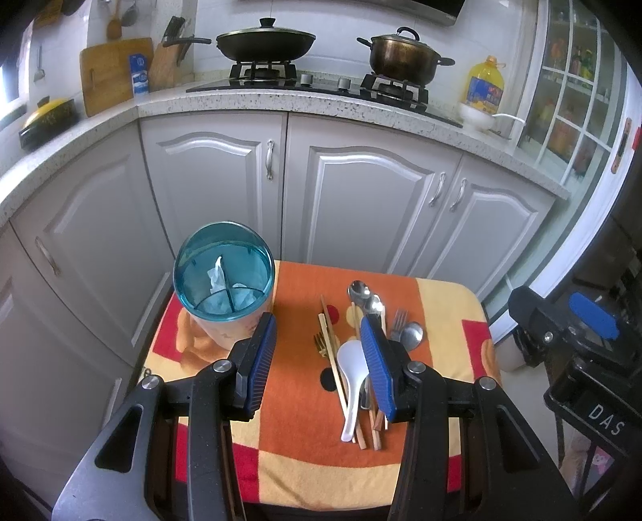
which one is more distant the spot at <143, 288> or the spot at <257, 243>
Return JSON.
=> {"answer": "spot at <143, 288>"}
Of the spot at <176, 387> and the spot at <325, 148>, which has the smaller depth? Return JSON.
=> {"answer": "spot at <176, 387>"}
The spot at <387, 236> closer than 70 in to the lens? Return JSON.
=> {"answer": true}
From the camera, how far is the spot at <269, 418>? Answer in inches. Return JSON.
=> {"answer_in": 10.4}
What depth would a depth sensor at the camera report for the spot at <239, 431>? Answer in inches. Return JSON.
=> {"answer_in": 9.7}
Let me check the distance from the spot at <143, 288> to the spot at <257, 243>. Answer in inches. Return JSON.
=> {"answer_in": 26.7}
